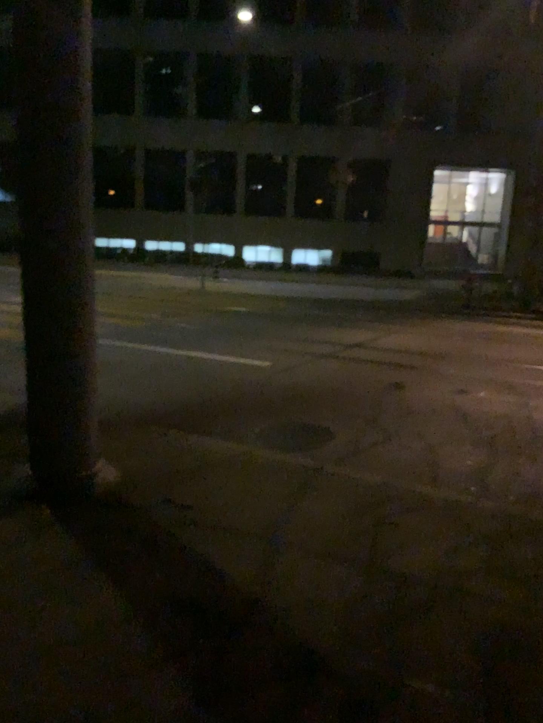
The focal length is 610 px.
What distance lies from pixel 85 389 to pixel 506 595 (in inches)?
96.5

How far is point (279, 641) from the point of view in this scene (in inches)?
86.9

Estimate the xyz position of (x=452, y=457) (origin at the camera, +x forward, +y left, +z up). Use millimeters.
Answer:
(4738, -1416, -810)

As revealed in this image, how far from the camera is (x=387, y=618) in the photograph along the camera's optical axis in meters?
2.34

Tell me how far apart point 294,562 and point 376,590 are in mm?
403

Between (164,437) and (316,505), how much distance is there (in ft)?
5.44

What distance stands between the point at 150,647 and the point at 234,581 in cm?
50

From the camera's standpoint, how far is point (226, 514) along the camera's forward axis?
10.8 ft

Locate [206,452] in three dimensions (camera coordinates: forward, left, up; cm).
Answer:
(441, 46, -71)

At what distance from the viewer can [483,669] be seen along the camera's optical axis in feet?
6.82

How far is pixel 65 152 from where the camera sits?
323 cm

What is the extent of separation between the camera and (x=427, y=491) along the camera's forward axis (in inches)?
153

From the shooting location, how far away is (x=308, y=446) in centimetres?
470

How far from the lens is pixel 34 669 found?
2043mm

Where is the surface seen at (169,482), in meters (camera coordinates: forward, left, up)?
(3.75, 0.62, -0.80)

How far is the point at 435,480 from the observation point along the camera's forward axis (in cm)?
415

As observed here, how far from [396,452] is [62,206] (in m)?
3.00

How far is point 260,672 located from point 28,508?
73.2 inches
